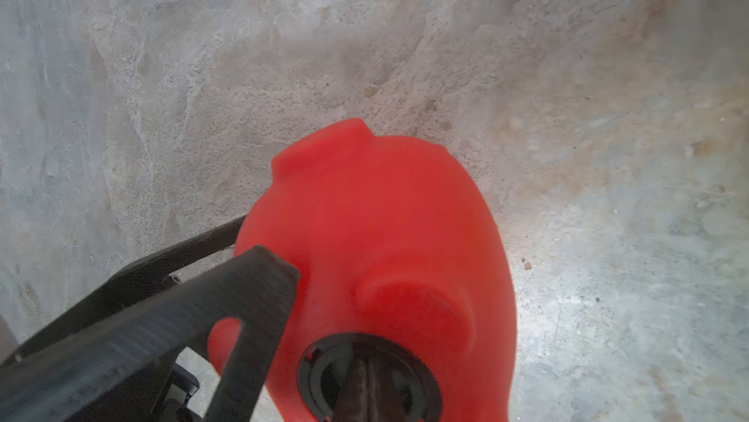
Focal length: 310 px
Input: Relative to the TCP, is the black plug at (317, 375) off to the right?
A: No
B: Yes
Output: A
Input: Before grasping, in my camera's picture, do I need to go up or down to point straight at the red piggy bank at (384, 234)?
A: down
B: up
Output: B
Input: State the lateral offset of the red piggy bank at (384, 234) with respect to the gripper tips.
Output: Right by 4 mm.
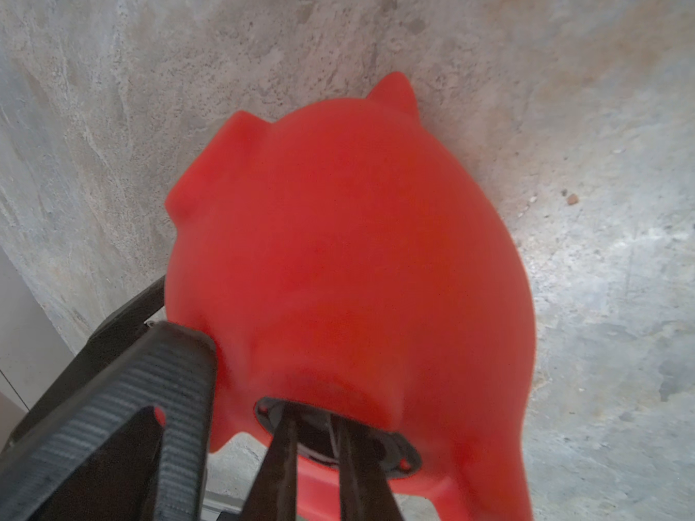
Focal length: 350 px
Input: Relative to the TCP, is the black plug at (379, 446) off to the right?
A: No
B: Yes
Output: B
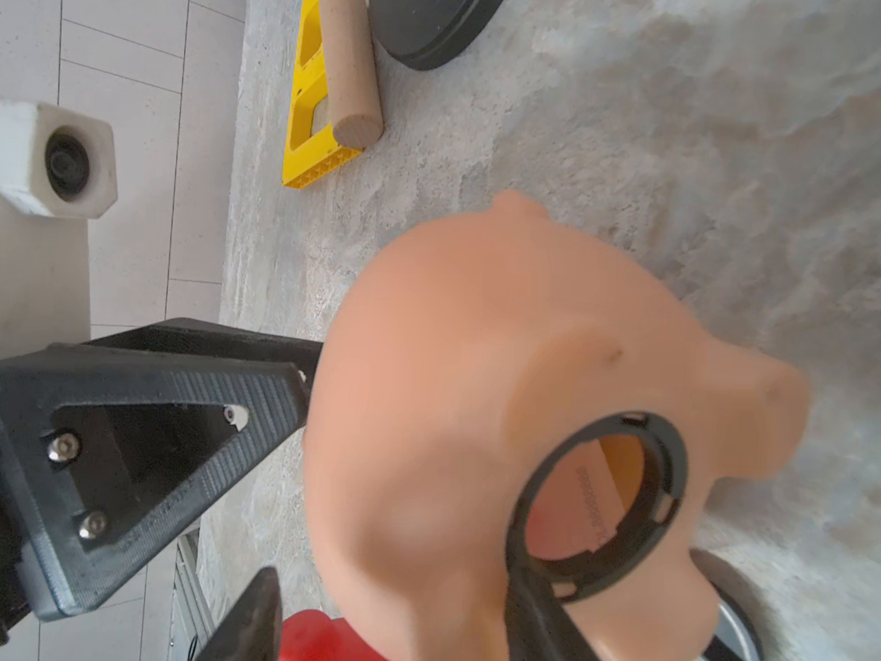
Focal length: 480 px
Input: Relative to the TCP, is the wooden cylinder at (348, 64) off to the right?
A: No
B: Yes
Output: A
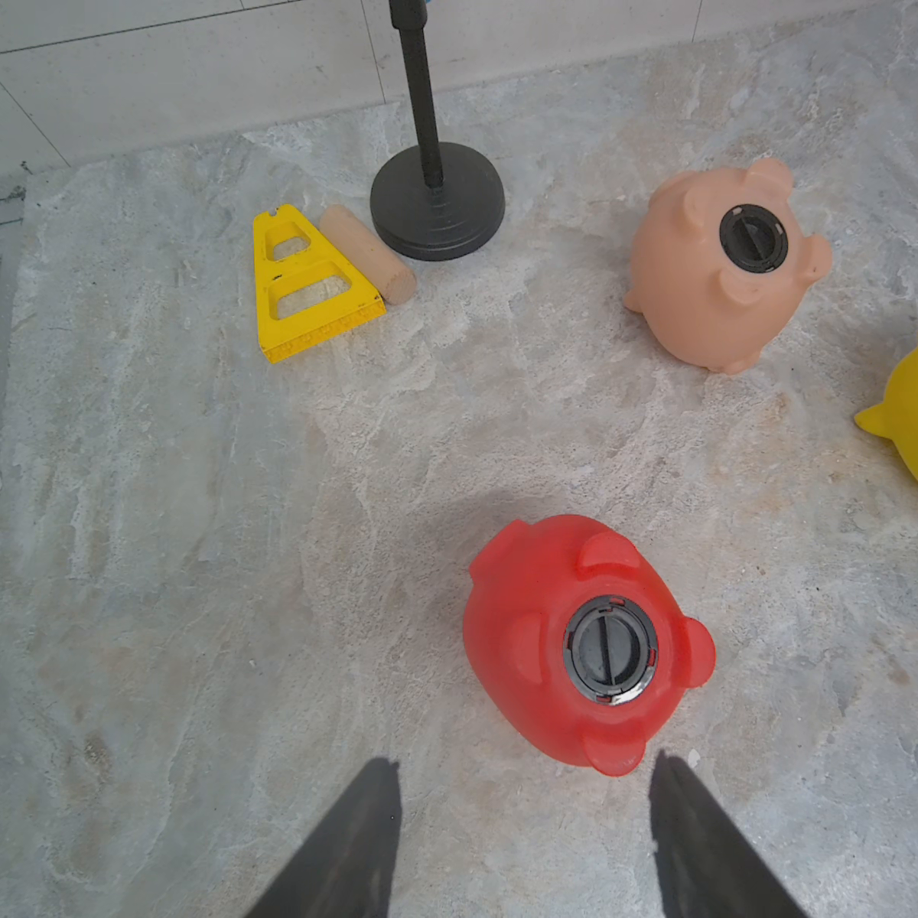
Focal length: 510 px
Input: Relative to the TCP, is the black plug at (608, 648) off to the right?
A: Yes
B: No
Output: A
